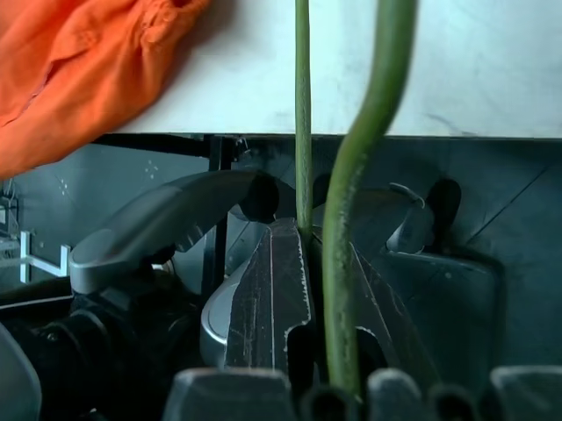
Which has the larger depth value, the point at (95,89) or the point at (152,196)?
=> The point at (152,196).
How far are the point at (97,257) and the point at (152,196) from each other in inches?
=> ~4.4 inches
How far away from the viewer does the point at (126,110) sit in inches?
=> Its depth is about 7.9 inches.
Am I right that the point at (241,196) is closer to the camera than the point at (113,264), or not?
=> nope
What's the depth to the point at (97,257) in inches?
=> Its depth is about 15.6 inches.
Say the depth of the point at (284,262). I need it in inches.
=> Maybe 2.7 inches.
